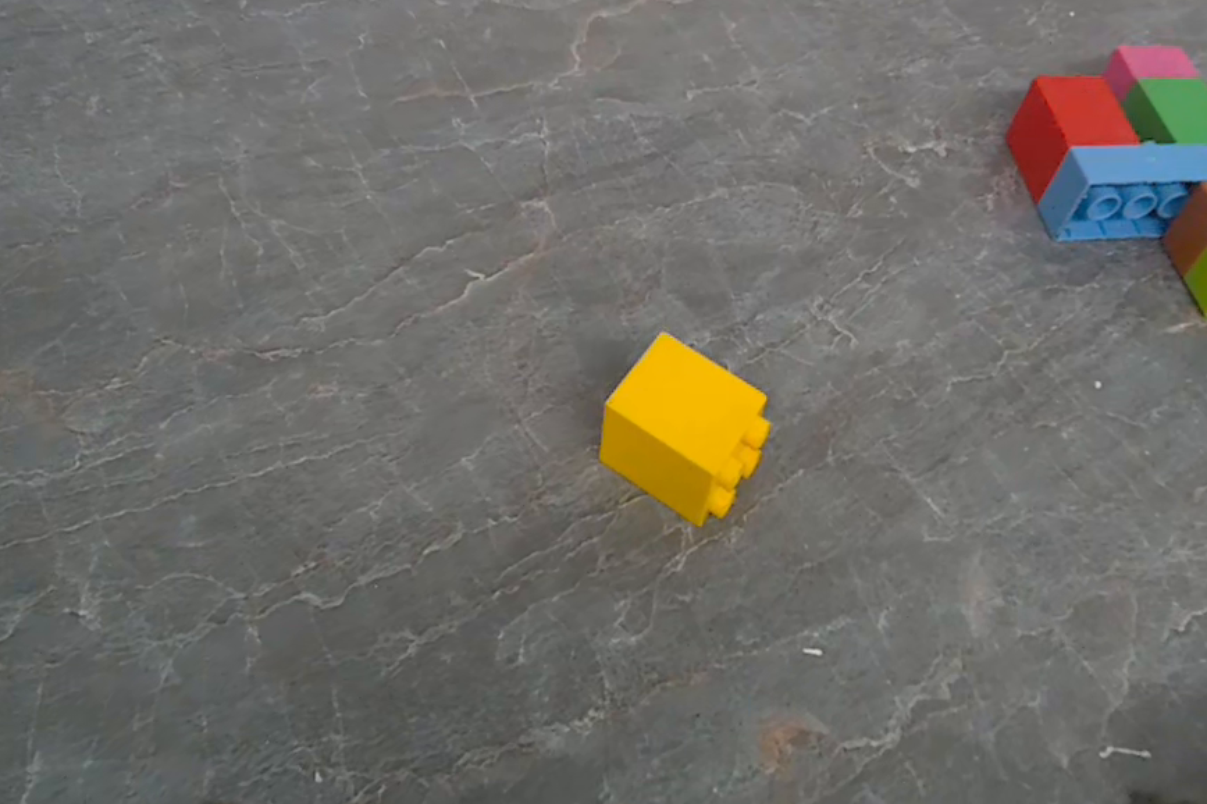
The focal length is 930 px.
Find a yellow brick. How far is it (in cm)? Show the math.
Location: (686, 416)
Edge pixels: (617, 388), (751, 473)
Size in the image = sqrt((751 - 617)**2 + (473 - 388)**2) = 159 px
True size ~ 4.6 cm
Distance = focal length * true size / size in the image = 930 * 4.6 / 159 = 26.9 cm
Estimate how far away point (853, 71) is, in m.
0.428
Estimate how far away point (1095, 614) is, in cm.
29.0
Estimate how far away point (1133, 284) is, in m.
0.372
